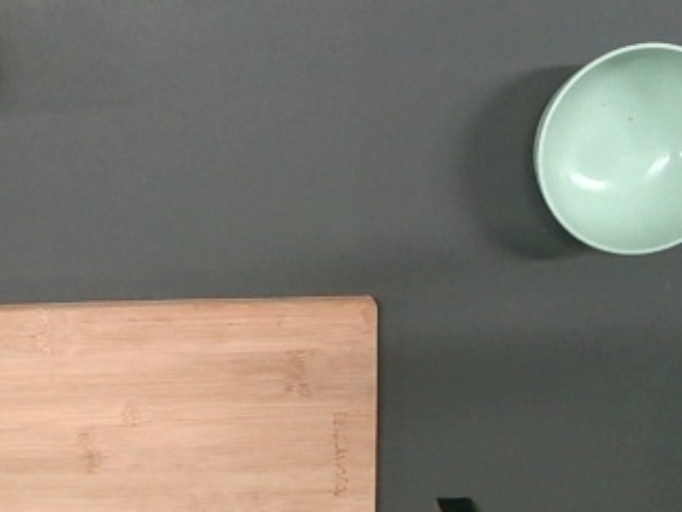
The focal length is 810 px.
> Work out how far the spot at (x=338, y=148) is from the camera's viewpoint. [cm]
Looks like 56.2 centimetres.
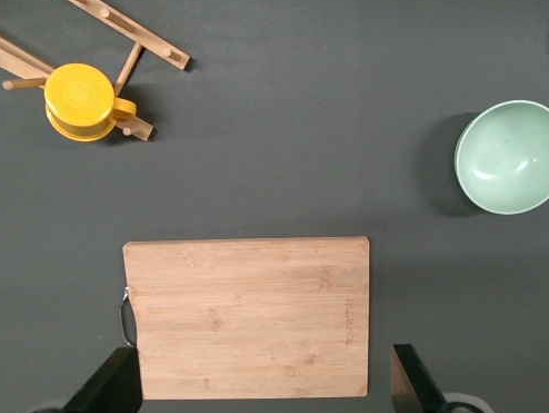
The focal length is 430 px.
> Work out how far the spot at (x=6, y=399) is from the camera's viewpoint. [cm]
Looks like 66.3 centimetres.
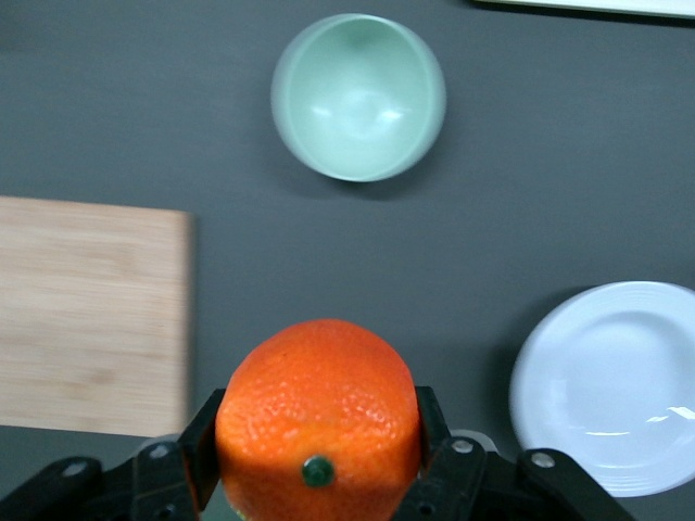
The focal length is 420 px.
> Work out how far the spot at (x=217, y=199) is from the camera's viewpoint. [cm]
Looks like 41.7 centimetres.
